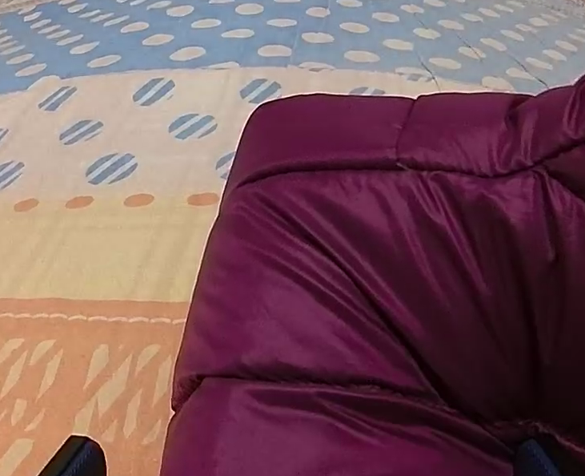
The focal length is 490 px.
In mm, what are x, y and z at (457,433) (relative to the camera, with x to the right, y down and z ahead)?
(35, 41, 95)

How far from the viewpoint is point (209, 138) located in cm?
27.9

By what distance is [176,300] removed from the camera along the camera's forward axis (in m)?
0.186

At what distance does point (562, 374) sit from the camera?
0.320 feet

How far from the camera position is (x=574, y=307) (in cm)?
9.5

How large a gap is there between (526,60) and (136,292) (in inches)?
16.51

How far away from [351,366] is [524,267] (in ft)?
0.141

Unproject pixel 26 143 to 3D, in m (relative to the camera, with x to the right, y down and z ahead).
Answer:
(-0.173, -0.066, 0.287)

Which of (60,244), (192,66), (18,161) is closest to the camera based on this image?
(60,244)

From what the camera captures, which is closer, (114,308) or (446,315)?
(446,315)

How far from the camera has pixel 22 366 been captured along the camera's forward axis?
0.533ft

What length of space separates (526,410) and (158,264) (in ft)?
0.499

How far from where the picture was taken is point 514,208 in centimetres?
10.0

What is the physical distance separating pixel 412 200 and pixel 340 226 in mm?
17

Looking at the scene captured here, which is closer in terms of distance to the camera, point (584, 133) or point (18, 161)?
point (584, 133)

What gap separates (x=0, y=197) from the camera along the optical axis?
0.244 m

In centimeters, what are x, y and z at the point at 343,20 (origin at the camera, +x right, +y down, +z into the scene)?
(5.0, -22.3, 47.0)

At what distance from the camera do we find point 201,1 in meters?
0.537

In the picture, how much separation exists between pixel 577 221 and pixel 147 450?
0.135m

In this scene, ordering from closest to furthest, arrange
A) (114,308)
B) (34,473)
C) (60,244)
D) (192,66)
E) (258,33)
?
1. (34,473)
2. (114,308)
3. (60,244)
4. (192,66)
5. (258,33)

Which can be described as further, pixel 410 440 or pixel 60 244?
pixel 60 244

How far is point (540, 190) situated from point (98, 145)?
0.250 m

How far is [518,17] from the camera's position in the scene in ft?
1.831
